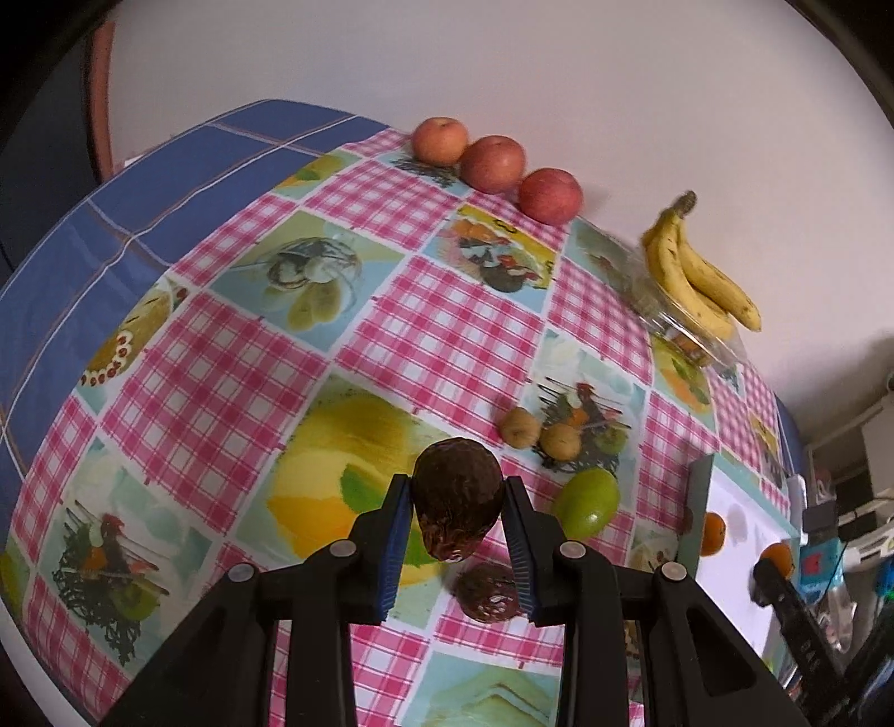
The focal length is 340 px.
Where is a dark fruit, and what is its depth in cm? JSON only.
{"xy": [485, 591], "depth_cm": 15.0}
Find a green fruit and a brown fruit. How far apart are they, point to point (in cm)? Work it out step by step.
Green fruit: at (585, 506), depth ≈ 18.5 cm
Brown fruit: at (519, 428), depth ≈ 21.1 cm
Offset in the image plane ≈ 5.8 cm
Depth offset = 21.1 − 18.5 = 2.6 cm
Straight-line distance = √(offset in the image plane² + depth offset²) = √(5.8² + 2.6²) = 6.4 cm
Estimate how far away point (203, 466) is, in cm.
15.3
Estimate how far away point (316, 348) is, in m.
0.208
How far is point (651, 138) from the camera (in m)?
0.290
